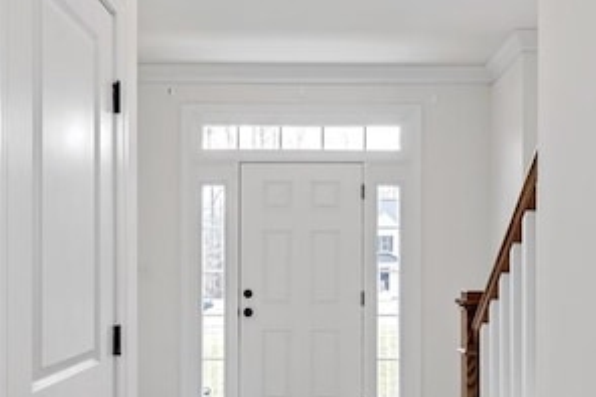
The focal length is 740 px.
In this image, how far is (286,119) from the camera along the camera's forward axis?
203 inches

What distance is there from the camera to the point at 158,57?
16.3ft

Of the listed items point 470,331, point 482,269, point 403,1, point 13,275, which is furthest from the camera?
point 482,269

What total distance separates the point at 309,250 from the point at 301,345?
0.66 metres

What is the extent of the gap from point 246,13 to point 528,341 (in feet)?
8.66

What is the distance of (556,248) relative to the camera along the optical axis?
67.7 inches

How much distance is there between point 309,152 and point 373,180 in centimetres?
49

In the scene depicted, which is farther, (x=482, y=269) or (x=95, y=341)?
(x=482, y=269)

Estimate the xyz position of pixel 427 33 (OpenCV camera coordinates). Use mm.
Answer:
(762, -959, 4385)

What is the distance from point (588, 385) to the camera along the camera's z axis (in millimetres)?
1489

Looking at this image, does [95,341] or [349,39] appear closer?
[95,341]

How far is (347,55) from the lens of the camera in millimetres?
4854

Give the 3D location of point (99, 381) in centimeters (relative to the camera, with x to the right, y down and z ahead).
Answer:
(-52, 48, 191)

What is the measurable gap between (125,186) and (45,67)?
630 mm

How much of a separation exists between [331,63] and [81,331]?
140 inches

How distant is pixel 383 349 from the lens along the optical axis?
5090 mm

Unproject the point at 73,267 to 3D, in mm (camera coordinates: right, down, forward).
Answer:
(-528, 163, 1736)

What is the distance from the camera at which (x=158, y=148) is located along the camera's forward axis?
5.11 m

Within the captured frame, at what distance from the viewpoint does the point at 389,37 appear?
4.46 metres

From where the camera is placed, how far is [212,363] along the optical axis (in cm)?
510

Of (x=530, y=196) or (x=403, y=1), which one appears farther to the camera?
(x=403, y=1)

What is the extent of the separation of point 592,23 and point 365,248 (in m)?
3.64

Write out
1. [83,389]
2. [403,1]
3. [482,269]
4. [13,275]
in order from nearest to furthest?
[13,275] < [83,389] < [403,1] < [482,269]
